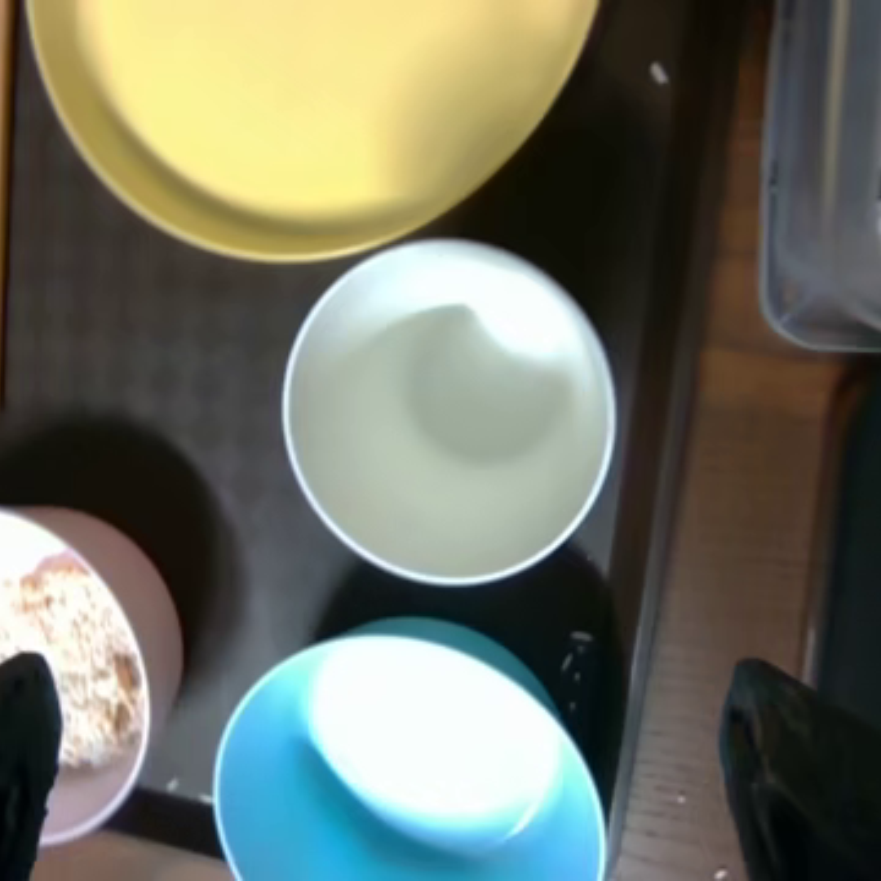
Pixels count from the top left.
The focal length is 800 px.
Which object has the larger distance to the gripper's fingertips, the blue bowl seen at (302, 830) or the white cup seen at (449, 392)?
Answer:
the blue bowl
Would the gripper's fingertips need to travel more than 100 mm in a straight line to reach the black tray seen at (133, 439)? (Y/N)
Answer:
Y
